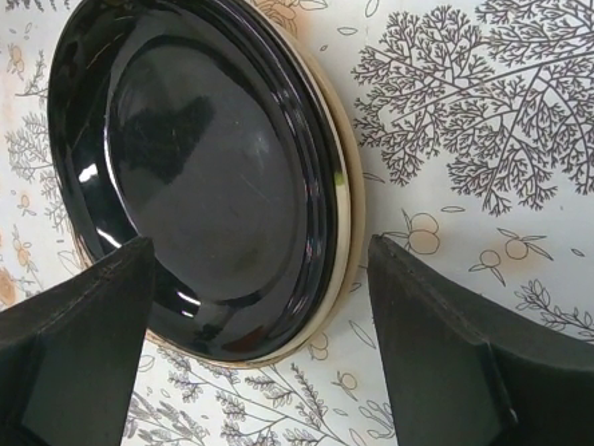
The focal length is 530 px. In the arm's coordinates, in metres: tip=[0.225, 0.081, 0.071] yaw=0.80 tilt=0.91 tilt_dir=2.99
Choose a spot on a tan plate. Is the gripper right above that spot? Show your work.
Tan plate: pixel (352, 189)
Where the gripper would land: (302, 231)
Offset right in the picture ≈ 0.012 m
Offset up in the picture ≈ 0.013 m
Picture right, in the arm's axes = (cos(yaw), sin(yaw)) = (cos(0.80), sin(0.80)) = (0.697, 0.717)
Picture up, in the arm's axes = (-sin(yaw), cos(yaw)) = (-0.717, 0.697)
Move = offset right · picture right + offset up · picture up = 0.012 · (0.697, 0.717) + 0.013 · (-0.717, 0.697) = (-0.001, 0.018) m
New position = tip + move = (0.225, 0.081) + (-0.001, 0.018) = (0.224, 0.099) m
Length of the move = √((-0.001)² + 0.018²) = 0.018 m
Lined up (within 0.02 m)? 0.018 < 0.02, so yes
